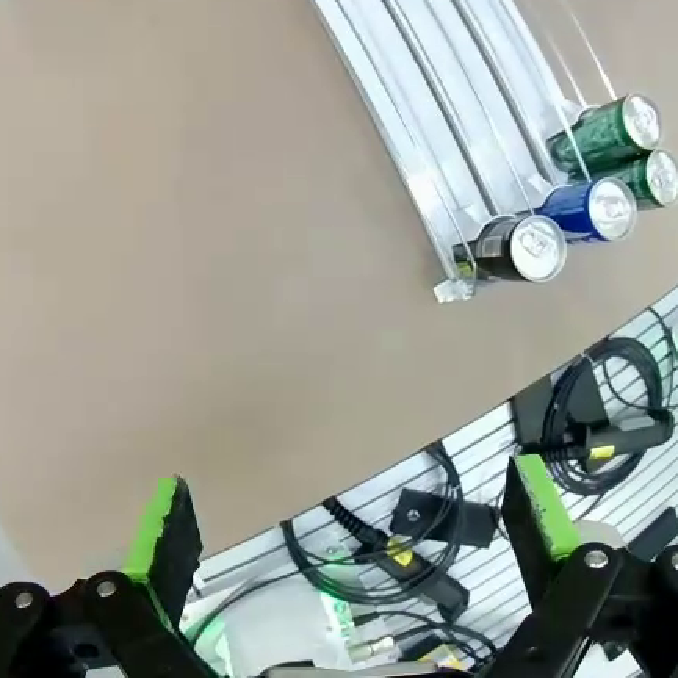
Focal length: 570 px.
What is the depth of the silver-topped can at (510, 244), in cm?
45.2
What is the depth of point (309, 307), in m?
0.516
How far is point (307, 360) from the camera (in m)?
0.518
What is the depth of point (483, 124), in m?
0.527
